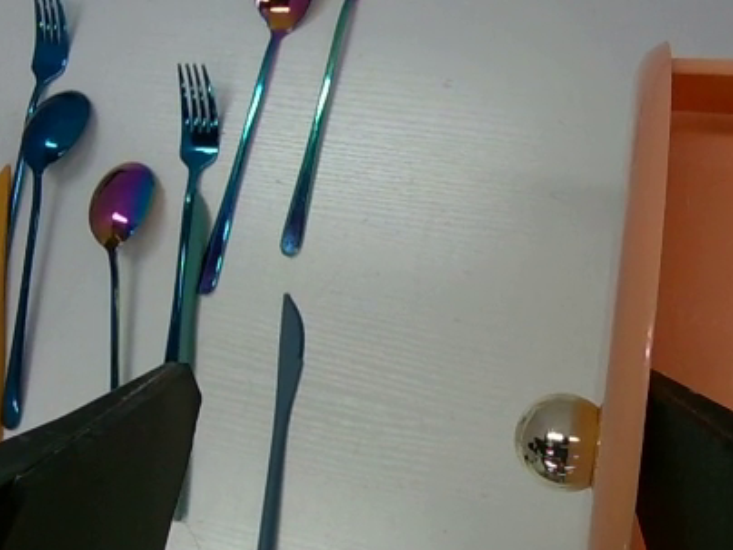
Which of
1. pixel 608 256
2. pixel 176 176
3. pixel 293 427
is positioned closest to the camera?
pixel 608 256

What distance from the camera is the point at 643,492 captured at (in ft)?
0.415

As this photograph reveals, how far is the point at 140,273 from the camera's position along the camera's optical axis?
1.378 feet

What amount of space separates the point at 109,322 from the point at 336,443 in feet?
0.500

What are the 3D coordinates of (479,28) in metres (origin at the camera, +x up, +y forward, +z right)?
(0.133, 0.384, 0.061)

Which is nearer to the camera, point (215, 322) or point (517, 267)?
point (517, 267)

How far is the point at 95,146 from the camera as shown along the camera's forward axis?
1.426 feet

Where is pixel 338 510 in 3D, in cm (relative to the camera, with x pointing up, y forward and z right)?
(-12.5, 37.9, -1.5)

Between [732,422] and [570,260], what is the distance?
0.869 feet

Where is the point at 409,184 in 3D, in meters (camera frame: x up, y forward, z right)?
(0.049, 0.386, 0.023)

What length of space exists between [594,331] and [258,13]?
0.258m

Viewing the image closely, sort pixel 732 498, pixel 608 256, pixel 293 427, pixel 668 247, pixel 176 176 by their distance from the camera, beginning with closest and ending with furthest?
pixel 732 498
pixel 668 247
pixel 608 256
pixel 293 427
pixel 176 176

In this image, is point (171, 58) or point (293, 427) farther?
point (171, 58)

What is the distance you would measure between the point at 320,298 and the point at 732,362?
0.243 metres

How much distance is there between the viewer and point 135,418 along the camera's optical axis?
11.9 centimetres

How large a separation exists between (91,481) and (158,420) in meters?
0.026

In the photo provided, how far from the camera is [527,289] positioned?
365mm

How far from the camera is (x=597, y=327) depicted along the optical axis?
35.5 cm

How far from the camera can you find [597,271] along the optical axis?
357 millimetres

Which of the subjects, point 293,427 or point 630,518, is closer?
point 630,518

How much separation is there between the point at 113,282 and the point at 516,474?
0.247 metres

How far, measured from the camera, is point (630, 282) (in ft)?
0.425

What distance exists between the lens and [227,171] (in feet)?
1.354
